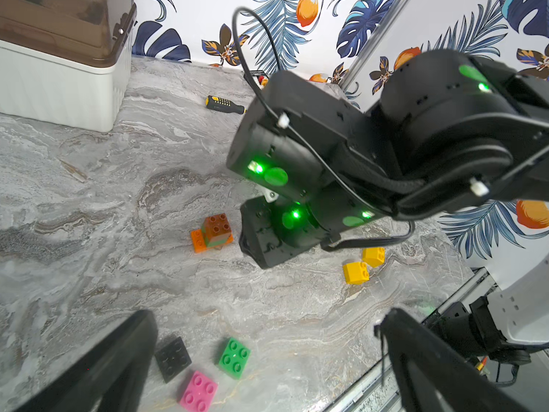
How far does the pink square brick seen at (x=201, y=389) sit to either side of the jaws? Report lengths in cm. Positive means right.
-8
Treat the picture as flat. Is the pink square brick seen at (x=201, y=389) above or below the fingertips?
below
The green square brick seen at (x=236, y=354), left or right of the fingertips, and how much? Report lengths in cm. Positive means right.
-4
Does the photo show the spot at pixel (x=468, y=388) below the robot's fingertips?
yes
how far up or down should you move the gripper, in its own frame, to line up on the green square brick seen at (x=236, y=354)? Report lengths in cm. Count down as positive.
+24
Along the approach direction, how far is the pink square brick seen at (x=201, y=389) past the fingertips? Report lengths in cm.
9
